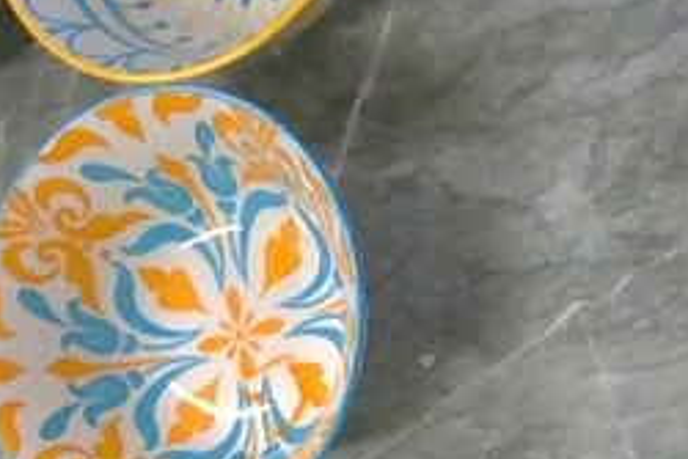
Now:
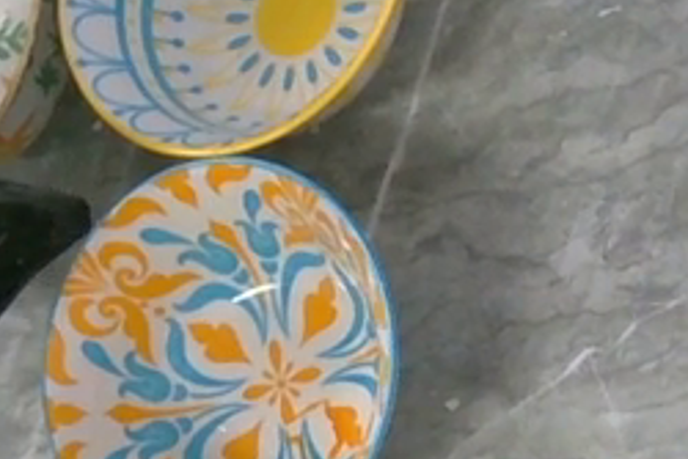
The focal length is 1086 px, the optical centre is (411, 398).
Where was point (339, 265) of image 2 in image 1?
[302, 206]
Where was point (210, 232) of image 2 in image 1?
[159, 168]
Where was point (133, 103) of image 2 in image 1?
[71, 20]
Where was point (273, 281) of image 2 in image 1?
[231, 223]
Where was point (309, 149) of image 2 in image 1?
[270, 74]
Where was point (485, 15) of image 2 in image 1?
out of view
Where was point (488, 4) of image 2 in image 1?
out of view
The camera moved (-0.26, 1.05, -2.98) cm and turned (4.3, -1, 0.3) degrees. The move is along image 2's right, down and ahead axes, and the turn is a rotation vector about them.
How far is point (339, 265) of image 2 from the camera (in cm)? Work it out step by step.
In image 1: (302, 206)
Lens distortion: small
Corrected for the turn = (302, 206) rotated by (-4.3, 1, -0.3) degrees = (321, 290)
Shift in y = 290 − 265 = 25 px
Pixels from centre = 290 − 398 = -108 px
Depth = (focal length × move down − pixels from centre × move ahead) / shift = (1086 × 1.05 − (-108) × (-2.98)) / 25 = (1140.3 − 321.84) / 25 = 818.46 / 25 = 32.7 cm
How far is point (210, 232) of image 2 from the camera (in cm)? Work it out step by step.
In image 1: (159, 168)
Lens distortion: small
Corrected for the turn = (159, 168) rotated by (-4.3, 1, -0.3) degrees = (181, 254)
Shift in x = 181 − 210 = -29 px
Pixels from centre = 181 − 411 = -230 px
Depth = (focal length × move right − pixels from centre × move ahead) / shift = (1086 × (-0.26) − (-230) × (-2.98)) / (-29) = (-282.36 − 685.4) / (-29) = -967.76 / (-29) = 33.4 cm
